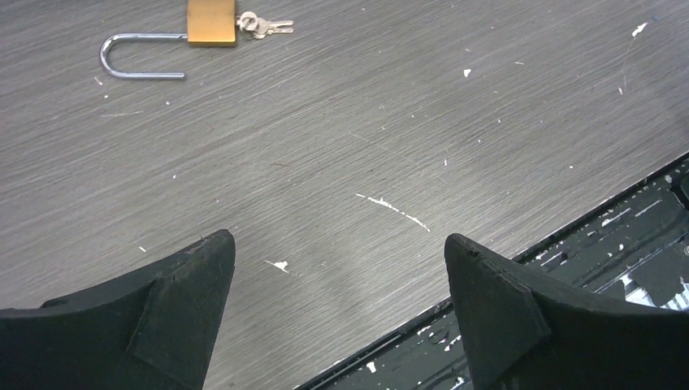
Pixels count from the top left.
> The surface at (136, 250) and the surface at (395, 340): distance in centimetres? Round it. Number only.
24
> The surface at (278, 267) and the surface at (179, 339): distance in centimetres? Round it. Number only.
22
> The surface at (577, 249) and the surface at (344, 335): distance in centimetres? Round it. Number only.
25
> Find the depth of the surface at (101, 128). [centimetres] Round it. Number only.
32
> Is it the surface at (577, 249) or the surface at (179, 339) that's closer to the camera?
surface at (179, 339)
> distance from camera to the surface at (278, 267) in centimetres? Round it. Number only.
32
